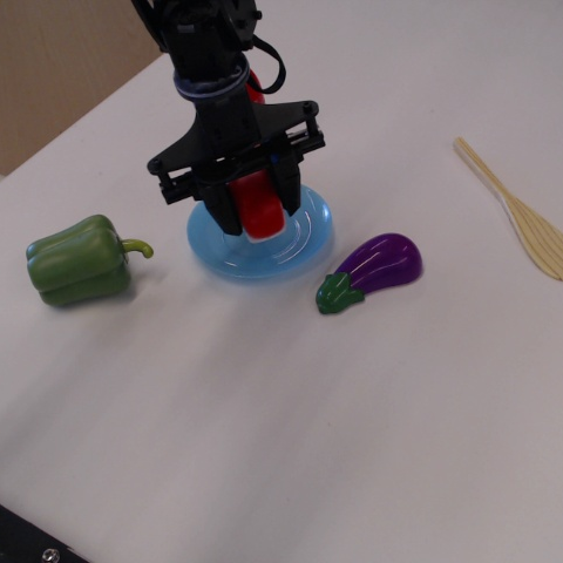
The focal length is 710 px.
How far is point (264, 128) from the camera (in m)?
0.408
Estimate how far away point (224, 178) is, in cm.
42.3
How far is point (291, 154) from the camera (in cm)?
41.6
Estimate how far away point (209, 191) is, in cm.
41.4
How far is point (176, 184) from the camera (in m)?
0.418
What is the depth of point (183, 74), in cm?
36.2
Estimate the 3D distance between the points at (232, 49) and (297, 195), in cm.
10.9
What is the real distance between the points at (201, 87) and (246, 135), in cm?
4.2
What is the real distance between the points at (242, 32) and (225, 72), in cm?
2.1
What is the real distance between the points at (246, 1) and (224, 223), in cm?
13.4
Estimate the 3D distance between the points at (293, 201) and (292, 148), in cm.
4.1
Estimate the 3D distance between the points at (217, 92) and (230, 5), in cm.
4.5
